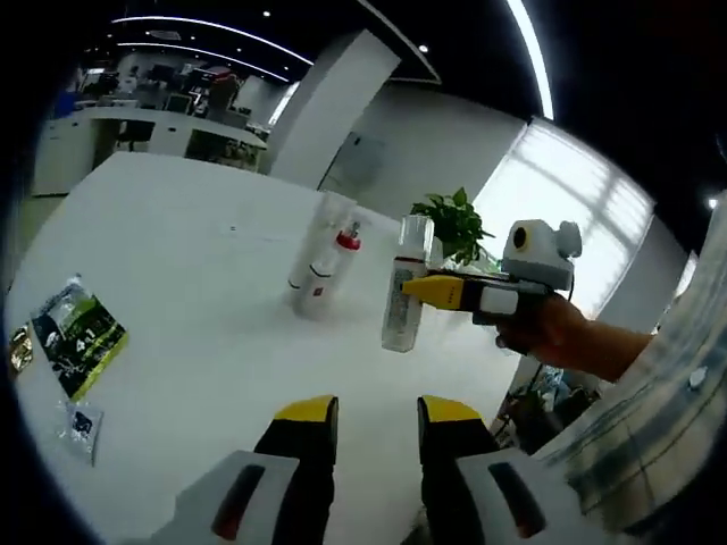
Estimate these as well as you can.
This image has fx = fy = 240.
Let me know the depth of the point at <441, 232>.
Around 0.98 m

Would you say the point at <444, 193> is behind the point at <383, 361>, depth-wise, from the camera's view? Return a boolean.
True

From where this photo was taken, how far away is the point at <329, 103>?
Around 2.03 m

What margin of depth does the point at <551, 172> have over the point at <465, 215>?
Around 0.79 m

